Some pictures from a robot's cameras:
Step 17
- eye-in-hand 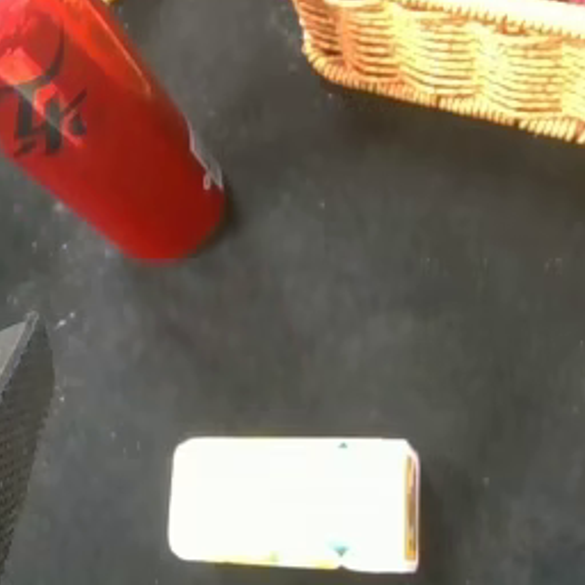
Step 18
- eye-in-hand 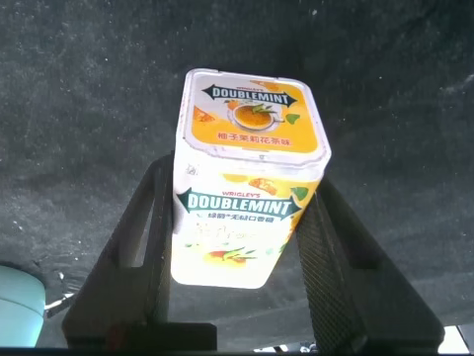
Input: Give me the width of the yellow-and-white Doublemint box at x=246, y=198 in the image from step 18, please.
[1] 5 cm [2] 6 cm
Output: [1]
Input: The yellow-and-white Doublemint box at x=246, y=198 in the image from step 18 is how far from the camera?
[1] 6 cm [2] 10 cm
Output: [2]
